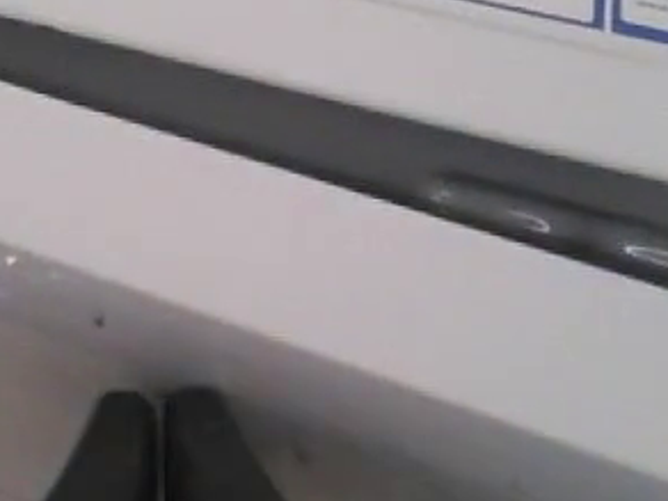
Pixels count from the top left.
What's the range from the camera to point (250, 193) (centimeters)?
12.3 cm
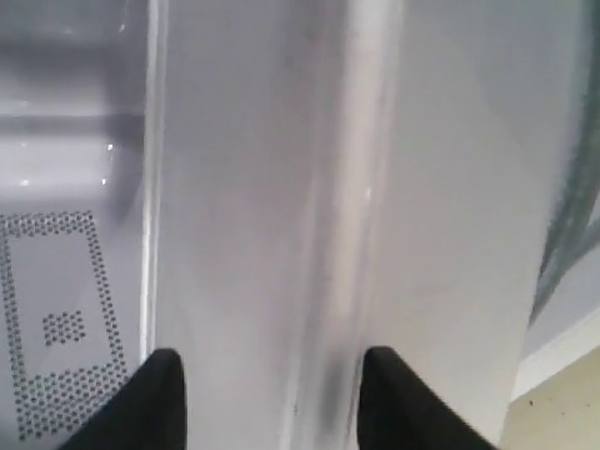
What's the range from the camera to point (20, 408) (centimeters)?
27.9 cm
